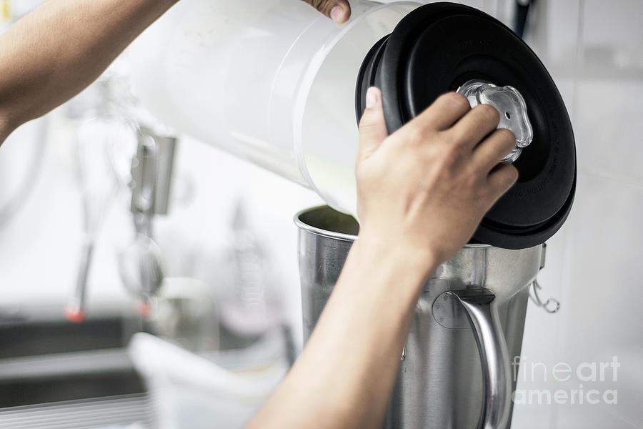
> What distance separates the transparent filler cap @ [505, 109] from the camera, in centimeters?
63.2 centimeters
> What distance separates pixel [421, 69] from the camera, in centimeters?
62.0 centimeters
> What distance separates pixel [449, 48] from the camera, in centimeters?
64.3 centimeters
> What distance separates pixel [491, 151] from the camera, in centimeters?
57.6 centimeters
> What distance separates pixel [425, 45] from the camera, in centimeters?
62.8 centimeters
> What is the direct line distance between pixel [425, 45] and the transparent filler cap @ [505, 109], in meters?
0.072 meters
